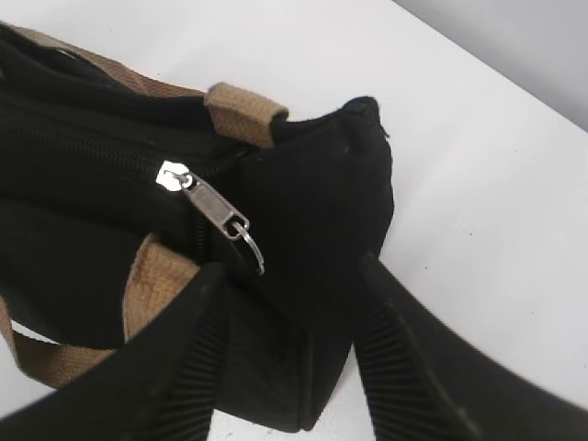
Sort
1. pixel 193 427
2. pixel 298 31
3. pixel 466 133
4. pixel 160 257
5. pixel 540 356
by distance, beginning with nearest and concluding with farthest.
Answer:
pixel 193 427 → pixel 160 257 → pixel 540 356 → pixel 466 133 → pixel 298 31

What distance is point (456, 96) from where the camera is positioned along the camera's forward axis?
342 mm

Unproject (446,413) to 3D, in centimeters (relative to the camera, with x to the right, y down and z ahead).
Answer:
(2.0, 2.8, 6.0)

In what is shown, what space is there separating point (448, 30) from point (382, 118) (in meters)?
0.10

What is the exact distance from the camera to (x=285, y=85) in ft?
1.20

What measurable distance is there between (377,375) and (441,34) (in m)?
0.33

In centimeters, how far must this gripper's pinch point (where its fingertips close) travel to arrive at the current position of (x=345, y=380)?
20.1

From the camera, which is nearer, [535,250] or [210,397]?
[210,397]

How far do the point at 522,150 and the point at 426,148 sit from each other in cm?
6.6

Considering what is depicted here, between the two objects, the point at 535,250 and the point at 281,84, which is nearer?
the point at 535,250

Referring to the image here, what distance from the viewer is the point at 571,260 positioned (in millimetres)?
300

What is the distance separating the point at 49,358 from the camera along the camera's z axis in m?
0.25

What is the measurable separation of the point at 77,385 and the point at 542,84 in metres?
0.39

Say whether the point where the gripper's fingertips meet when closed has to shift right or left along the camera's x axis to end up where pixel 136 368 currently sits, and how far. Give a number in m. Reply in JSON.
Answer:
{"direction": "left", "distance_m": 0.024}

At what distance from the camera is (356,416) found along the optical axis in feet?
0.95

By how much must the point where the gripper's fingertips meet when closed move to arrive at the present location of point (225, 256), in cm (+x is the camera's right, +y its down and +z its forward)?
(-2.3, -0.7, 3.4)

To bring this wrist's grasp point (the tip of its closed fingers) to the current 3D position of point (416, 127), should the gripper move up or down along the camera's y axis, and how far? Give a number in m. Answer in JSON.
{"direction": "up", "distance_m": 0.083}

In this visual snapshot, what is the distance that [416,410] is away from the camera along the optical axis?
72mm

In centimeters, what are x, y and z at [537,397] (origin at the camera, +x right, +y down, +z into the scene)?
(3.4, 2.7, 6.4)

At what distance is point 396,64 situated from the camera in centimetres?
35.6

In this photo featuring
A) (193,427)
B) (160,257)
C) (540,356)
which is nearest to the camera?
(193,427)

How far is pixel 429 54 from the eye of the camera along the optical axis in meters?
0.35

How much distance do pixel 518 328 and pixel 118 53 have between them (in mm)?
375

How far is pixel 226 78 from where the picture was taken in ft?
1.22

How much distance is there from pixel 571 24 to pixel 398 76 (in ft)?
0.39

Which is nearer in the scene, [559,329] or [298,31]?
[559,329]

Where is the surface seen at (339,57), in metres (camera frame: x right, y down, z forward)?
(0.035, -0.118, 0.365)
